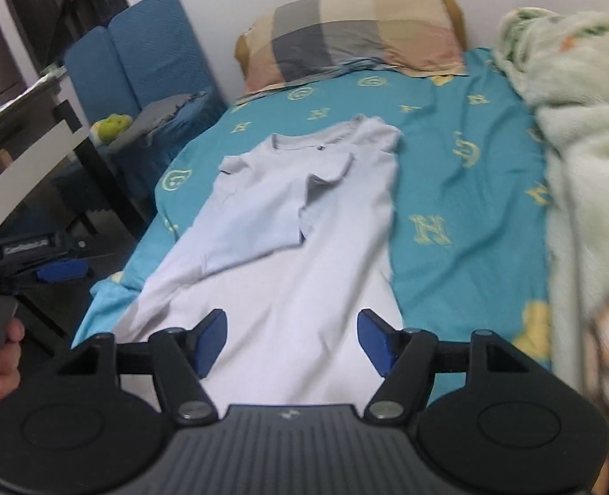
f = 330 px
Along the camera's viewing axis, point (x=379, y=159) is 17.7 inches out.
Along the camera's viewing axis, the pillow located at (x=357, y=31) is 33.0 inches out.
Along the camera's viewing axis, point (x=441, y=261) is 13.0 inches out.
